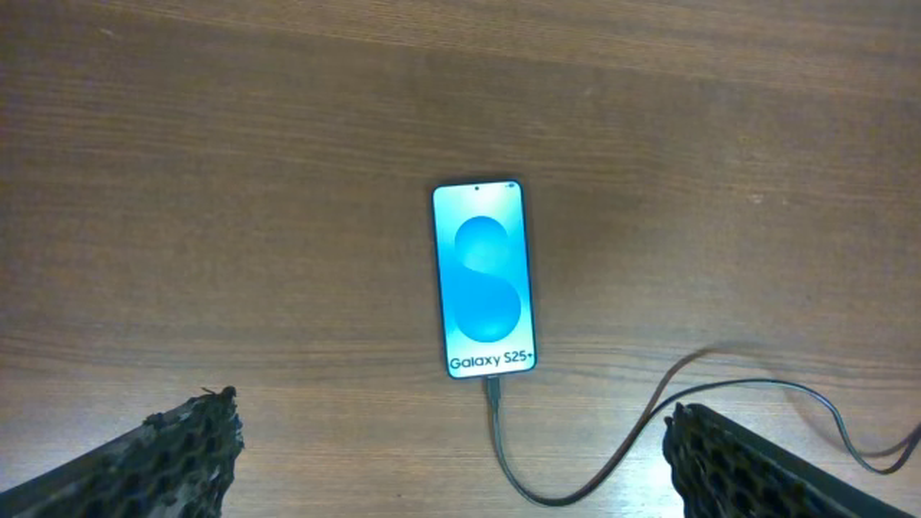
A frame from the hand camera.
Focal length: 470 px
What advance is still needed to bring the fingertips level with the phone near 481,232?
Around 281 mm
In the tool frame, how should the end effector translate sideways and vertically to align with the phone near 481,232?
Right 16 mm, down 76 mm
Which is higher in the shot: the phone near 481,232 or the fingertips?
The phone near 481,232
